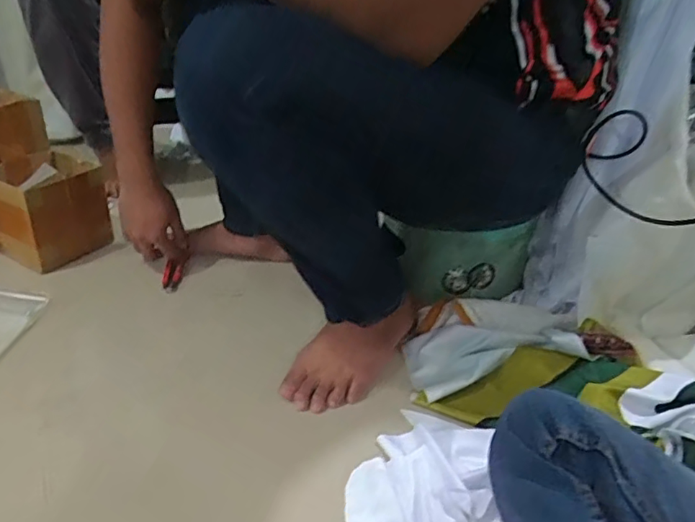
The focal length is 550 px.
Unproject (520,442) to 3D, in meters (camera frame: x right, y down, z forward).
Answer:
(0.156, 0.164, 0.504)

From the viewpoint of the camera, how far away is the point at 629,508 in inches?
17.16

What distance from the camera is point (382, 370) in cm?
78.4

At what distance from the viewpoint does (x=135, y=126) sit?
82.0 cm

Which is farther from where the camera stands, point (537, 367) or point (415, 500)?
point (537, 367)

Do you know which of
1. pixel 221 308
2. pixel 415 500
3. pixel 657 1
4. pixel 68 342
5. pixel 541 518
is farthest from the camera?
pixel 221 308

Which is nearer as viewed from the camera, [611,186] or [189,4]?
[189,4]

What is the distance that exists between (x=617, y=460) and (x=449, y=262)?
0.413 m

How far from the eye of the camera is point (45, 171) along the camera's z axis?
2.867ft

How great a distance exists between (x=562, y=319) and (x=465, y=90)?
38.8cm

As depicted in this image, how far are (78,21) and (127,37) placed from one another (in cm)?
29.4

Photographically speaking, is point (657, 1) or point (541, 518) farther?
point (657, 1)

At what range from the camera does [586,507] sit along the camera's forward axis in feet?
1.471

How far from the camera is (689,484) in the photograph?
473 mm

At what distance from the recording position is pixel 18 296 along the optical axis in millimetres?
835

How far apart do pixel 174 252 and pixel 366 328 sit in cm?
36.6

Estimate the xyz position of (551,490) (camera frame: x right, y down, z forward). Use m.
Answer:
(0.170, 0.192, 0.469)

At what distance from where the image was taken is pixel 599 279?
2.702 feet

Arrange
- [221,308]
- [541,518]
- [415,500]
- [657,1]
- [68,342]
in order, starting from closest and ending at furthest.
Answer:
[541,518] → [415,500] → [657,1] → [68,342] → [221,308]

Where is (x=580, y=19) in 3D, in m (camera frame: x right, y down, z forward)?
(0.249, -0.257, 0.599)

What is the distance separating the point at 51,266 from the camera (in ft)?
2.998

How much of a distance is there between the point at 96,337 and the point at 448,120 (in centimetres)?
59.1

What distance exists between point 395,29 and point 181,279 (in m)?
0.516
